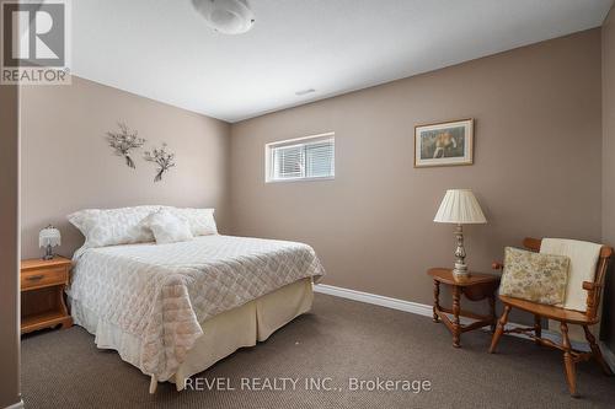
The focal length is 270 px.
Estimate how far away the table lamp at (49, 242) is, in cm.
253.3
